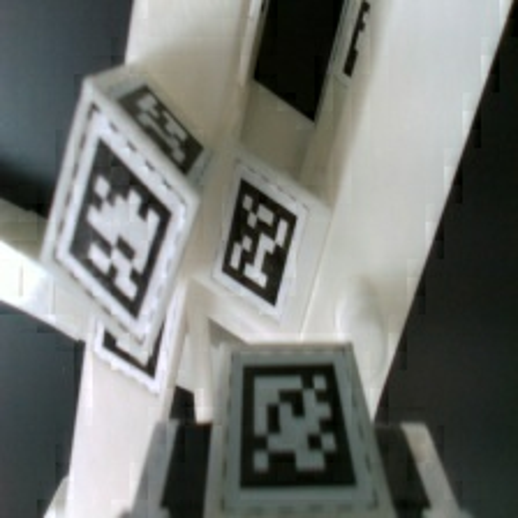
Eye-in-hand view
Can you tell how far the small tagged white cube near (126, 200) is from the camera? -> Its depth is about 3.5 inches.
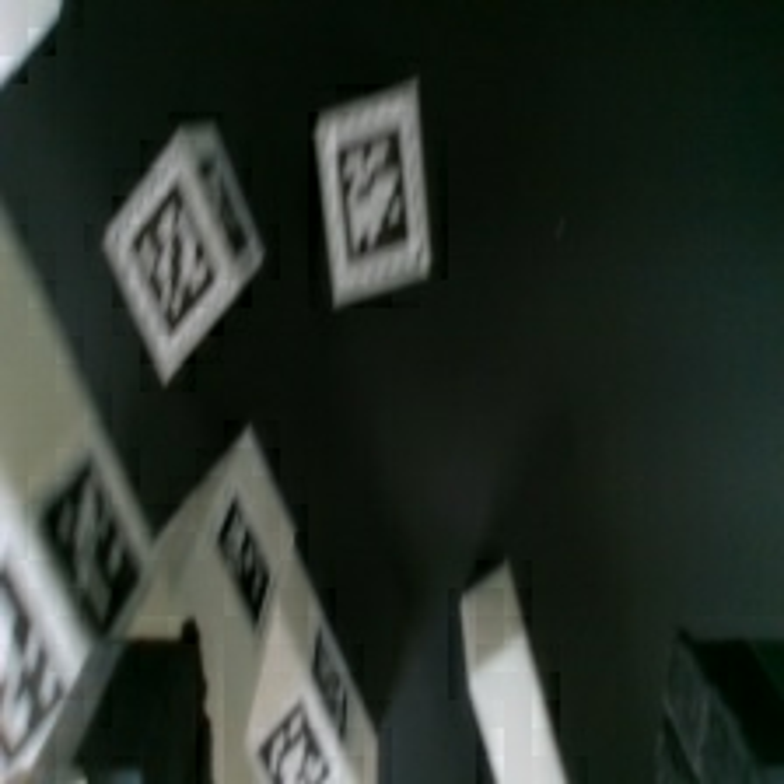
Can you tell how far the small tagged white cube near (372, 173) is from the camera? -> Its depth is about 6.6 inches.
